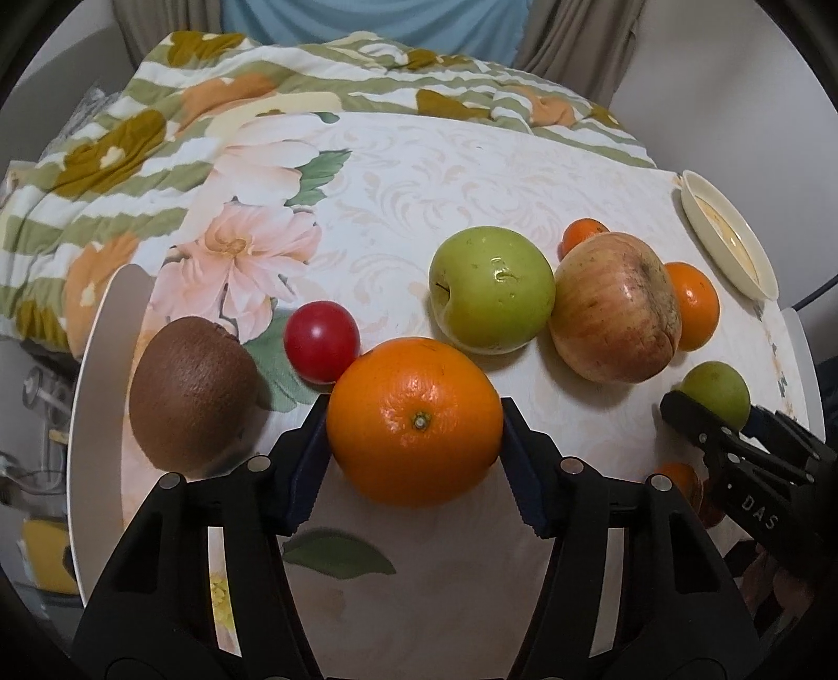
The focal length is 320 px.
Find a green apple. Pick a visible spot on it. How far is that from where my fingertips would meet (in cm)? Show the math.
Where the fingertips would meet: at (416, 404), depth ~ 13.1 cm
Green apple: at (493, 289), depth ~ 11.2 cm
Ahead = object depth - fingertip depth = 11.2 - 13.1 = -1.9 cm
Right of the fingertips ~ 2.7 cm
Down from the fingertips ~ -4.6 cm
Straight-line distance = sqrt(ahead**2 + right**2 + down**2) = sqrt((-1.9)**2 + 2.7**2 + (-4.6)**2) = 5.7 cm
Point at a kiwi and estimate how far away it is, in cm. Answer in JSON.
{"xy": [196, 381], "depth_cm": 8.9}
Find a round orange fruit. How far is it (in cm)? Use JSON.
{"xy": [414, 416], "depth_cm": 8.2}
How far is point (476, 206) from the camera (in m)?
0.197
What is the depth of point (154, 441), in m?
0.082
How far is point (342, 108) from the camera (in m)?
0.531
